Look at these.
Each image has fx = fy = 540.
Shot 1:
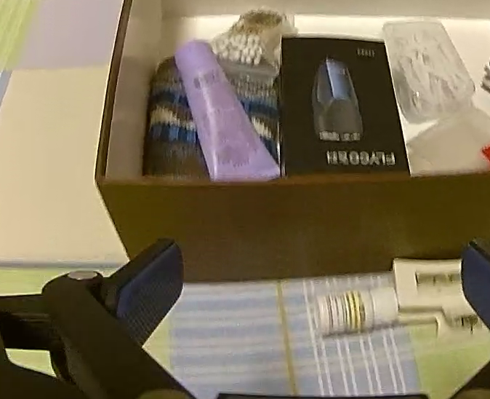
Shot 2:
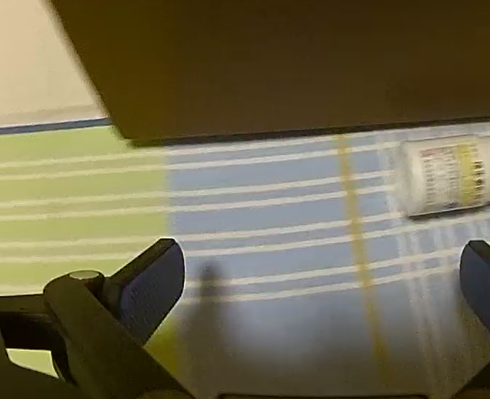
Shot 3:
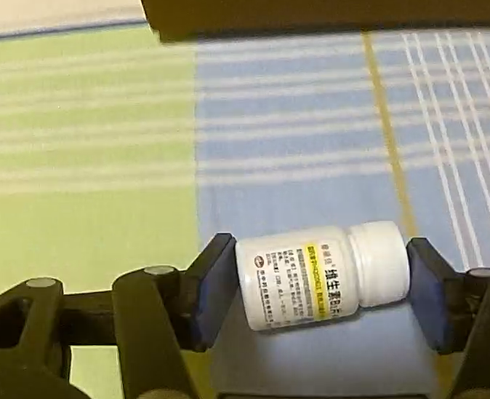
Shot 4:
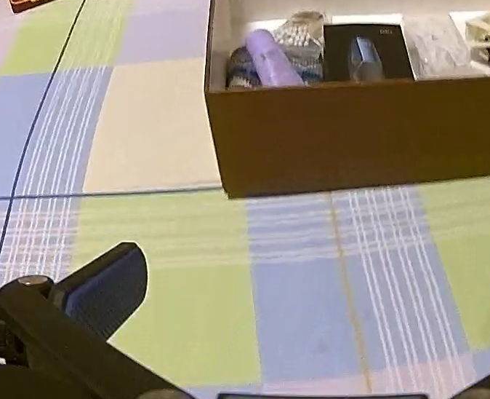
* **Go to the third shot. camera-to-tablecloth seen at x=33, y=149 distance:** 0.20 meters
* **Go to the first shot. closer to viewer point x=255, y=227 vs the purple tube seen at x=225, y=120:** point x=255, y=227
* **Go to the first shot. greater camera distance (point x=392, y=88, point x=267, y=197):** point x=392, y=88
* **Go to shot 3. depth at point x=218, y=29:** 0.21 meters
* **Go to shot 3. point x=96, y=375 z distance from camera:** 0.16 meters
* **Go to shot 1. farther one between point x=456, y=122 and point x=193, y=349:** point x=456, y=122
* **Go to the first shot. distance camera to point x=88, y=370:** 0.08 meters
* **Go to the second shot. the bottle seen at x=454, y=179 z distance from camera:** 0.18 meters
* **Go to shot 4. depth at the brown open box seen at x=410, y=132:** 0.39 meters
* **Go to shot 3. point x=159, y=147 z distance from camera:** 0.20 meters
